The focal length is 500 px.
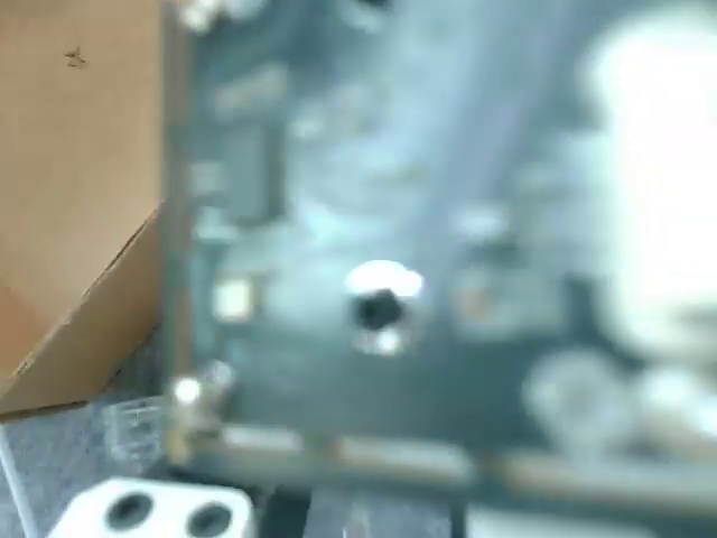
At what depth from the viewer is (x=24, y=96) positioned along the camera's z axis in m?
0.187

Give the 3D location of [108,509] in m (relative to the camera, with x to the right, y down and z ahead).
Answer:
(-0.036, 0.035, 0.073)

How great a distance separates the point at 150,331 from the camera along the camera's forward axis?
169mm

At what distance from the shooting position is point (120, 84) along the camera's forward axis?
178 millimetres

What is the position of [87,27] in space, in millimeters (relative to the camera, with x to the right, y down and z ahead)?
(-98, -87, 184)

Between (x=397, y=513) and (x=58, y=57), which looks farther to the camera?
(x=58, y=57)

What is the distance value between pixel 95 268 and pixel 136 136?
4.7 centimetres

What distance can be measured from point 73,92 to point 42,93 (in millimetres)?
14

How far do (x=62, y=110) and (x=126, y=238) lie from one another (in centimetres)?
5.6

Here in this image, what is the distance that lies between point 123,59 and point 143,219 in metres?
0.059

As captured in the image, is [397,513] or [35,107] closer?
[397,513]

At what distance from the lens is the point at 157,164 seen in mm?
171

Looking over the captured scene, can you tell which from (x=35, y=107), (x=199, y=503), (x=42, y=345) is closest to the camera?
(x=199, y=503)

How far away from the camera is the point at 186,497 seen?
0.244 ft

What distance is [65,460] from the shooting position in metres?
0.169

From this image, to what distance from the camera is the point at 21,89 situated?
0.188 metres

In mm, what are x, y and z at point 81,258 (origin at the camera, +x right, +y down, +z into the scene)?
(-95, -3, 174)

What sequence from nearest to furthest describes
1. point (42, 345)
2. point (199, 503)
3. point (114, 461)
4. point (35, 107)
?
point (199, 503)
point (42, 345)
point (114, 461)
point (35, 107)

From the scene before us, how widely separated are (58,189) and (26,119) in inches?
1.26

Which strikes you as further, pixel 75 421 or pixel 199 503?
pixel 75 421

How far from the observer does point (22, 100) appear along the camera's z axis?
187 mm

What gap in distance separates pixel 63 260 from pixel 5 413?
0.056 meters

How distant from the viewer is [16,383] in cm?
13.5
